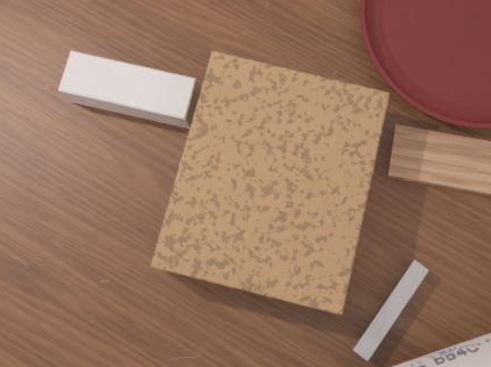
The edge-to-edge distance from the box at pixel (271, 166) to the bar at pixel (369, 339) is 1.8 centimetres.
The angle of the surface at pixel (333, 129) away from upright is 90 deg.
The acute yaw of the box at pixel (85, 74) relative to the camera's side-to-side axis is 13 deg.
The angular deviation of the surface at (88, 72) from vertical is 90 deg.
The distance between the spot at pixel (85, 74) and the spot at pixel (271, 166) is 12.3 centimetres.
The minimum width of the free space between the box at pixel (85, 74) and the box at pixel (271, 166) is 0.6 centimetres.
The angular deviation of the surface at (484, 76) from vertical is 90 deg.
